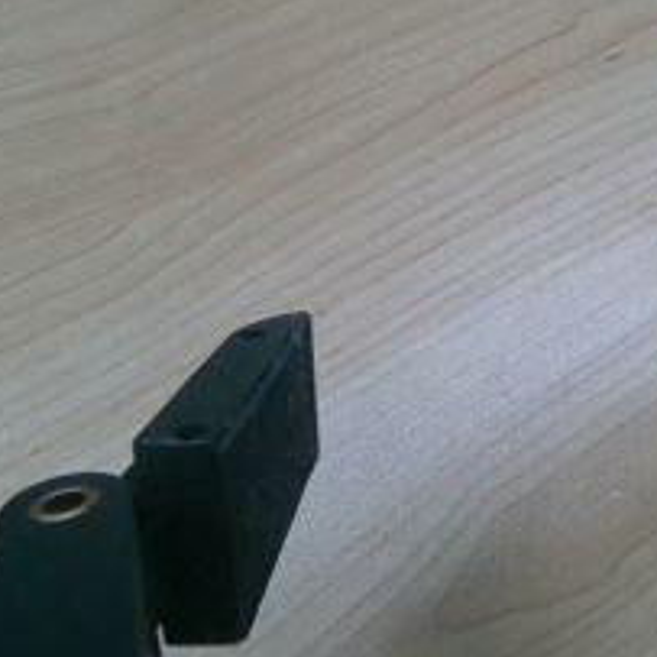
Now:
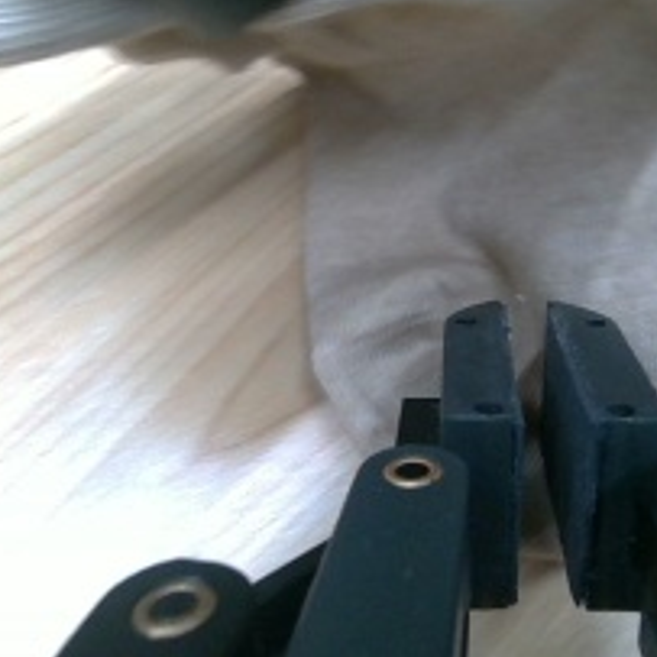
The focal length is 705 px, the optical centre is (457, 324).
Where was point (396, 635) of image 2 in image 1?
on the gripper
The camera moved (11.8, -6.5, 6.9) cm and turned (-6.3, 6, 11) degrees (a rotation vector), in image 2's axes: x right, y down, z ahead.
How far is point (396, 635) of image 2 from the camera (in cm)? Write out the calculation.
Same point in image 1: it moves with the camera, so can't triangulate
Depth ≈ 5.0 cm
